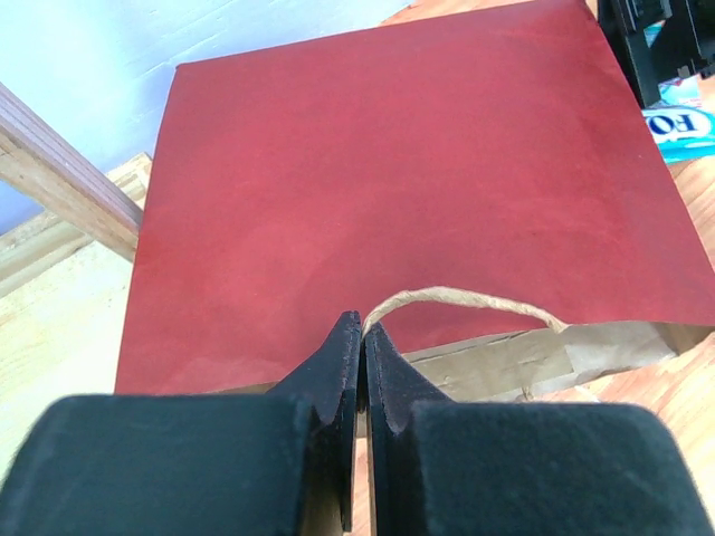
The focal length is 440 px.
dist the surface at x=543, y=348 to the surface at x=216, y=285: 18.3 cm.
the surface at x=523, y=166 camera range: 24.9 cm.
sensor-to-surface at x=216, y=285 distance: 23.4 cm.
the surface at x=288, y=280 distance from the surface at x=127, y=350: 8.6 cm.
Euclidean the surface at x=523, y=166–the surface at x=159, y=257: 21.2 cm.
